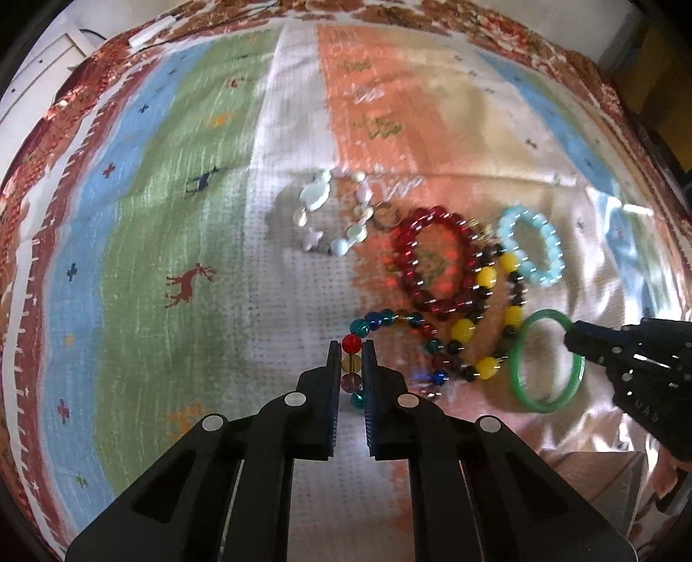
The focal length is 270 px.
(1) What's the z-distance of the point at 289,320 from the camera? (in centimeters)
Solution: 13.8
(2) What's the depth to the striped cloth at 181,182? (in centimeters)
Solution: 16.2
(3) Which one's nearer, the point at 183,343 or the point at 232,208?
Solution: point at 183,343
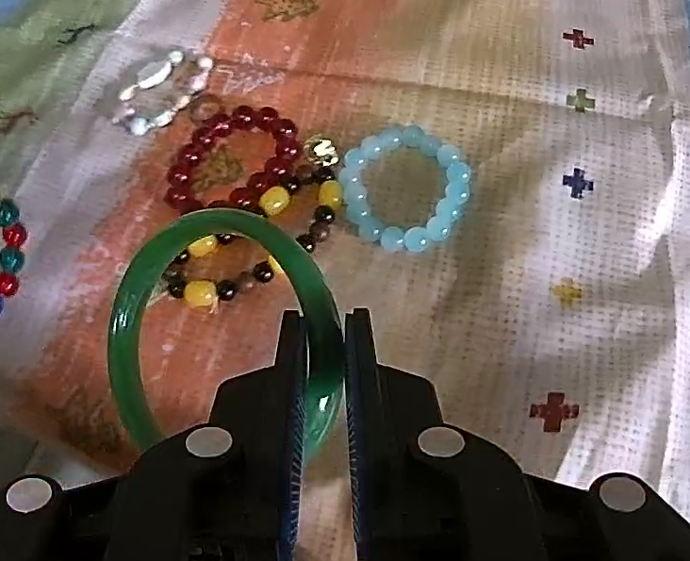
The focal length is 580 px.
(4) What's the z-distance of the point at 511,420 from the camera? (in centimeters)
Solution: 22.5
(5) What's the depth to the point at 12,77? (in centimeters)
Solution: 33.2
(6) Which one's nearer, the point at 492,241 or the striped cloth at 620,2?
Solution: point at 492,241
